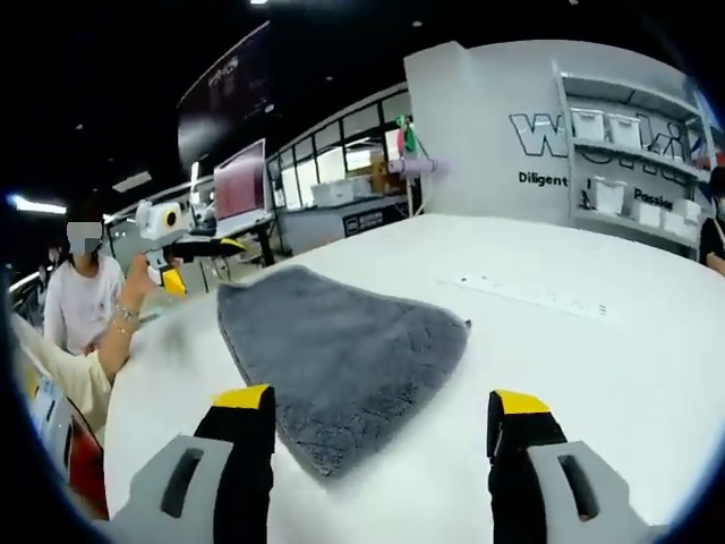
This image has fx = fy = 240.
Input: I need to know if point (316, 478) is closer than 0.05 m to the camera. True or false?
Output: false
Input: how far is point (370, 167) from point (412, 94) in real life
In metres, please. Reply in plain English.
Output: roughly 1.07 m
Input: Which object, point (320, 178) or point (370, 167), has more distance to the camera? Reply in plain English.
Output: Point (320, 178) is farther.
Input: Measure how much further back point (361, 164) is relative to point (421, 92). In metres, please. Reply in plain English.
Output: Around 1.94 m, I think.
Input: Which is further off, point (316, 153) or point (412, 94)? Reply in plain English.
Output: The more distant is point (316, 153).
Input: Distance from point (361, 164) to point (316, 153), in metres? Reply in plain English.
Output: It's about 1.52 m.
Input: How far is it from point (421, 92) over to point (320, 178), in metres? Reply in plain English.
Output: Roughly 3.44 m in a straight line.
